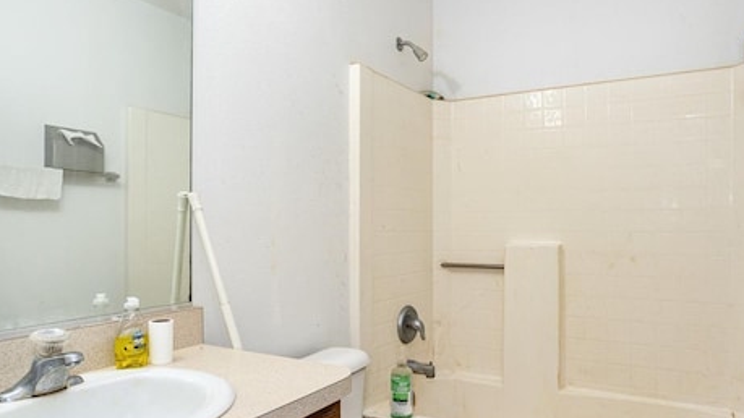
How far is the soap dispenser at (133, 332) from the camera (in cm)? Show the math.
Edges: (127, 296), (131, 368)
Actual size ≈ 16.2 cm
Size in pixels = √((131 − 127)² + (368 − 296)²) = 72 px
Focal length ≈ 500 px
Depth = focal length × actual size / size in pixels = 500 × 16.2 / 72 = 112.5 cm
